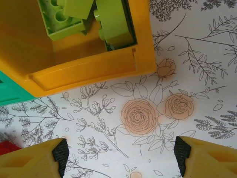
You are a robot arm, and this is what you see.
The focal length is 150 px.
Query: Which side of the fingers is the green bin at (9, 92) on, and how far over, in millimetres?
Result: Lining my fingers up with the green bin at (9, 92) takes a sideways move of 112 mm to the left.
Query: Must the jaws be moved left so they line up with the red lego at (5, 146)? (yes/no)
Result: Yes.
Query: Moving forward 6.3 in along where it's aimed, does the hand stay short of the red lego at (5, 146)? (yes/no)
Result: No.
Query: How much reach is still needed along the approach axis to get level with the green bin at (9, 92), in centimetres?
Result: Measured along the approach axis, the fingertips are short of the green bin at (9, 92) by 6.1 cm.
